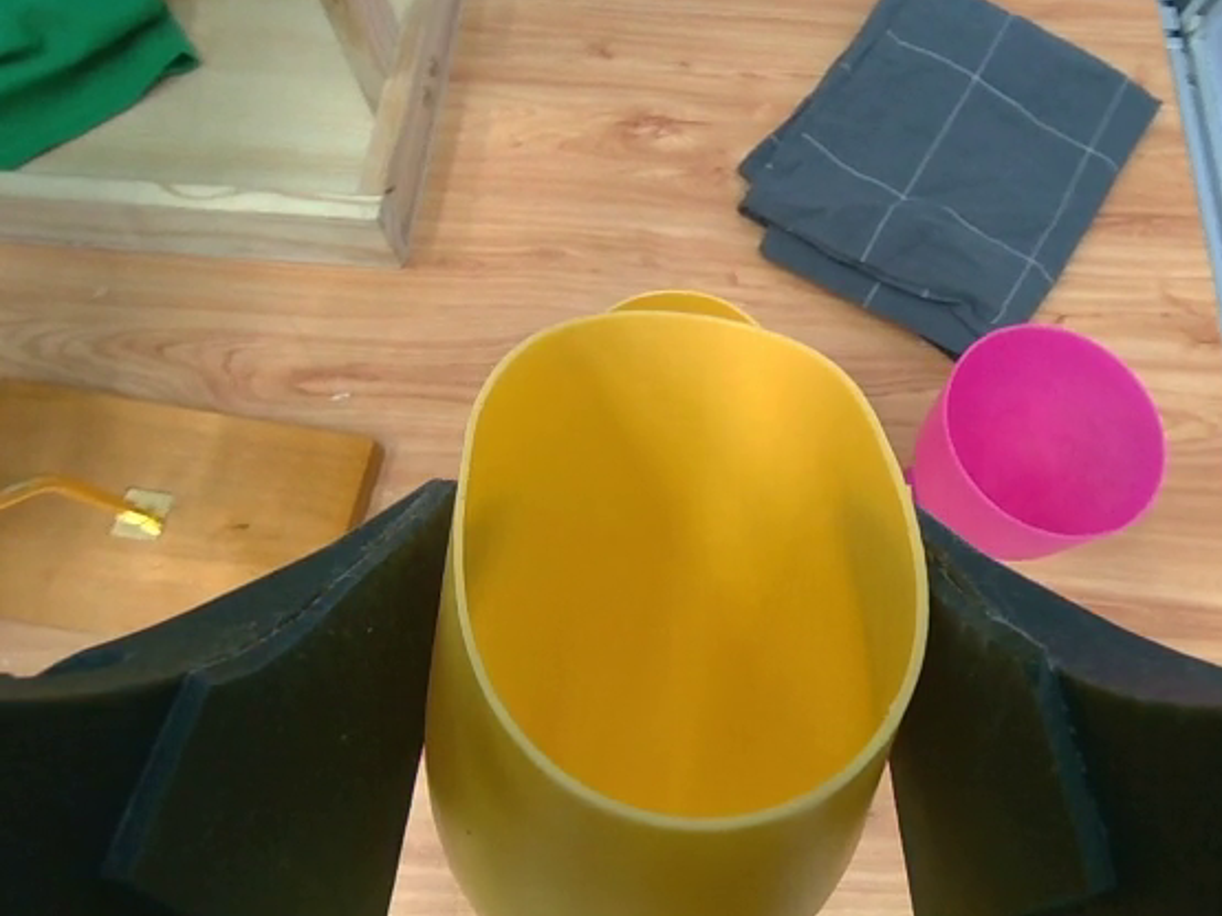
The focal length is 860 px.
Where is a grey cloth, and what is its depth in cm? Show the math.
Position in the image: (947, 166)
Edge pixels: (818, 91), (1076, 243)
Size in the image = √((1076 − 818)² + (243 − 91)²) = 299 px
Real size ≈ 18.3 cm
Distance = focal length × real size ÷ size in the image = 860 × 18.3 ÷ 299 = 52.6 cm
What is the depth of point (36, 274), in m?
0.508
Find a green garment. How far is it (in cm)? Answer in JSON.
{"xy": [91, 34], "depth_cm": 52.7}
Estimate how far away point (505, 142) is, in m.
0.554
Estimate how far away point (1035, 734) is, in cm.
7.5
